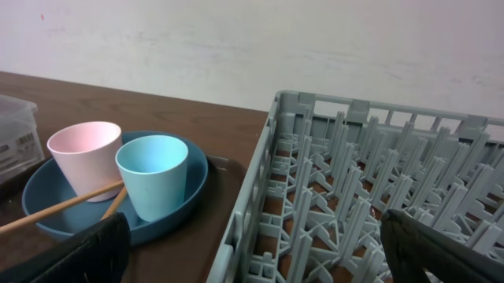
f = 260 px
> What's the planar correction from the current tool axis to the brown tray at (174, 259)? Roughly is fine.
3 inches to the left; 6 inches down
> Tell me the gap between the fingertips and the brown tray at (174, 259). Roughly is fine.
8 inches
